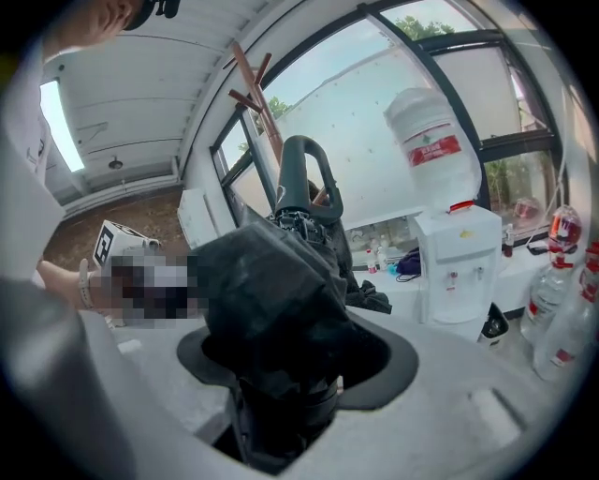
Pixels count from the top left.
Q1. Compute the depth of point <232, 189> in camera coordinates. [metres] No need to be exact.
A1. approximately 2.05 m

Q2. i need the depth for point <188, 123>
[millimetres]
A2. approximately 1403 mm

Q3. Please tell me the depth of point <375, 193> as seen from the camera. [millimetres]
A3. approximately 967 mm

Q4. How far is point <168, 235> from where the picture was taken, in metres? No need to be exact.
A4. approximately 2.16 m

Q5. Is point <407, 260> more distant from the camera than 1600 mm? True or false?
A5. false

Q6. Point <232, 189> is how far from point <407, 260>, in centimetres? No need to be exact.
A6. approximately 235 cm

